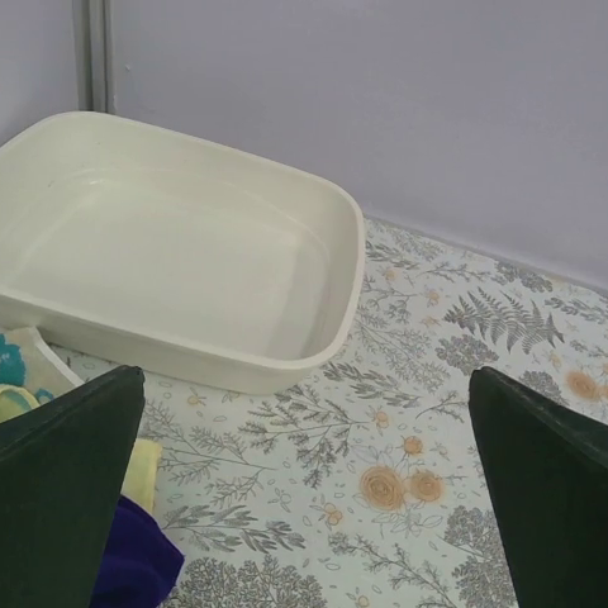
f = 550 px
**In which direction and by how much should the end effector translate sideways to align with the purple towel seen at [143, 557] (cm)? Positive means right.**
-10.4

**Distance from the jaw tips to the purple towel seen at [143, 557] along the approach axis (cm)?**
1.7

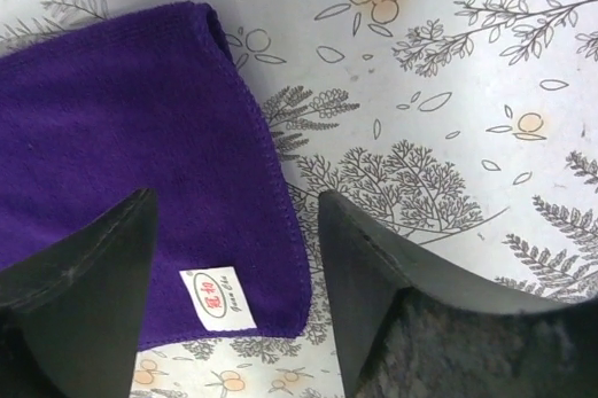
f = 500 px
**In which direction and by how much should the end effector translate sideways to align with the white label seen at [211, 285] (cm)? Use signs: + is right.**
-1.0

